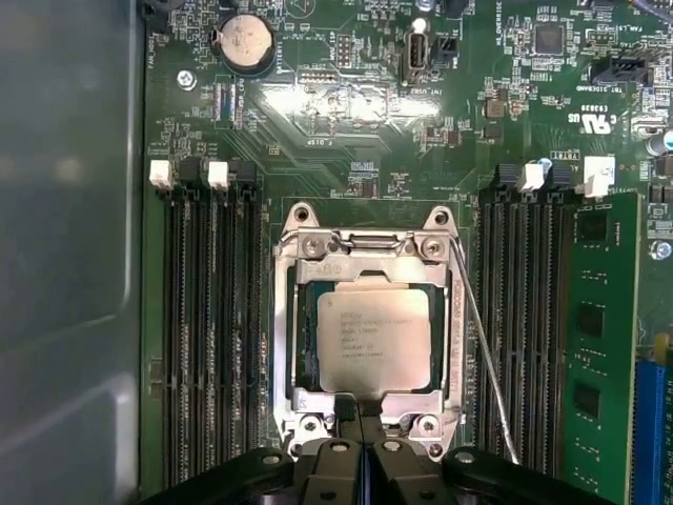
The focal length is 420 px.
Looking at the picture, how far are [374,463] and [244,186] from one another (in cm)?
9.9

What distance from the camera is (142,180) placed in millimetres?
164

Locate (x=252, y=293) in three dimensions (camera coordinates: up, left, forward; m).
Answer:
(-0.014, 0.032, 0.164)

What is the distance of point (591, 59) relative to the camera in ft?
0.560

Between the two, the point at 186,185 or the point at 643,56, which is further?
the point at 643,56

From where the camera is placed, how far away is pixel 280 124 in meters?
0.166

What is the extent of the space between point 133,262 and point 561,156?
17.6cm

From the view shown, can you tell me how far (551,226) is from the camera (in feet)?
0.544

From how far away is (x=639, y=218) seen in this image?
13.6 centimetres

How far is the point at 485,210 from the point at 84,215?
142mm

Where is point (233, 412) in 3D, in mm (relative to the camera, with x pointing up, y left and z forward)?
(-61, 40, 164)

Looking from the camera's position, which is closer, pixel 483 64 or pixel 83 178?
pixel 83 178

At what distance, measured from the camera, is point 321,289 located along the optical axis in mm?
160

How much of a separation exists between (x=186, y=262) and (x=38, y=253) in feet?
0.193

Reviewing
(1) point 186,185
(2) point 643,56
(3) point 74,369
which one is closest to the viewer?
(3) point 74,369

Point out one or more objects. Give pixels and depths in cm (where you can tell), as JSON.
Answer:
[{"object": "motherboard", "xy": [347, 104], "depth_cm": 16.7}, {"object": "thin wire locking lever", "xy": [481, 337]}, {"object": "cpu cover", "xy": [287, 346], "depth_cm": 16.4}]

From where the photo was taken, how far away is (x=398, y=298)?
0.160 metres

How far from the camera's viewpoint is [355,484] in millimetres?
94
